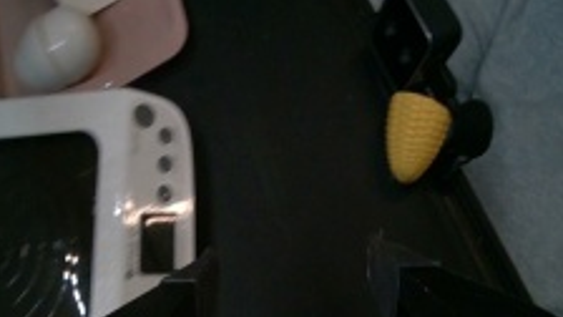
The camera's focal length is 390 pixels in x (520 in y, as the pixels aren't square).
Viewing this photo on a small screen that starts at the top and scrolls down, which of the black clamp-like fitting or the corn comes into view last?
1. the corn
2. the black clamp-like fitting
1. the corn
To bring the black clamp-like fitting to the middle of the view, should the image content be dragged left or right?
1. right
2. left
2. left
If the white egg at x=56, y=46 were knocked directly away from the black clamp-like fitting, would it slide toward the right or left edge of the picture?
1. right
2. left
2. left
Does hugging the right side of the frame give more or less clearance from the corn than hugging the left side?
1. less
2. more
1. less
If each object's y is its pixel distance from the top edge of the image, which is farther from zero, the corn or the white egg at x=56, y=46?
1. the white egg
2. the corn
2. the corn
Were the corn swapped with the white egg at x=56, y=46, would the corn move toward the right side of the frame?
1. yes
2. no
2. no
